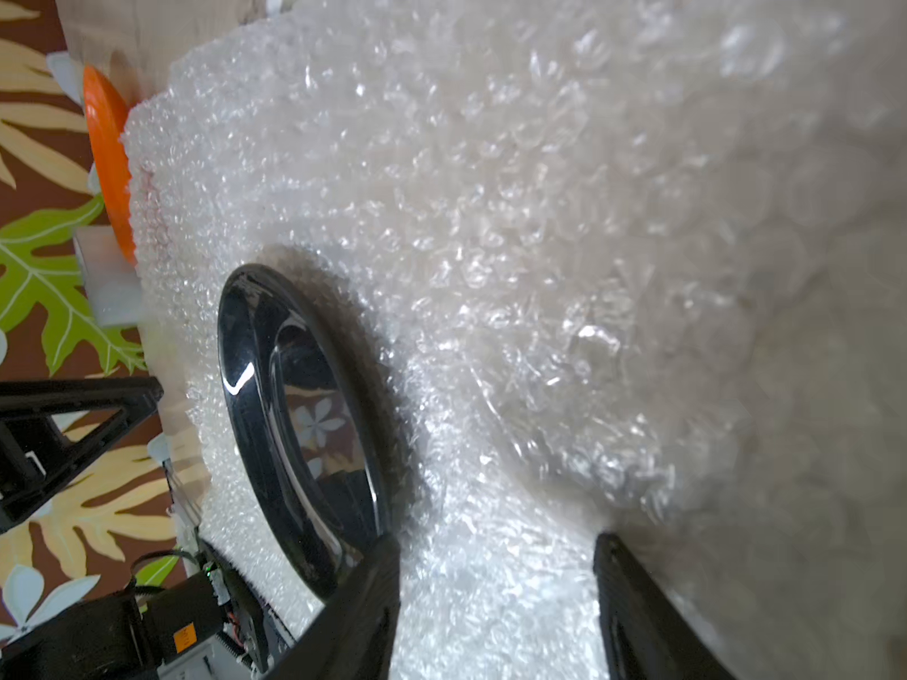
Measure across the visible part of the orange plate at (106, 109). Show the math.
True span ≈ 14.0 cm
Opposite edges: (103, 76), (119, 245)
Span in the image = √((119 − 103)² + (245 − 76)²) = 170 px
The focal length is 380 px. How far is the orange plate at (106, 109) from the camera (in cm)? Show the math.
Distance = focal length × true span ÷ span in the image = 380 × 14.0 ÷ 170 = 31.3 cm
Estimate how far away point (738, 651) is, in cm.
7.9
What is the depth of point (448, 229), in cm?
10.5
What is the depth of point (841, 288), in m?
0.058
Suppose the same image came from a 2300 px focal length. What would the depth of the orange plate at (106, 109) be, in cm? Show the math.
Distance = focal length × true span ÷ span in the image = 2300 × 14.0 ÷ 170 = 189.4 cm
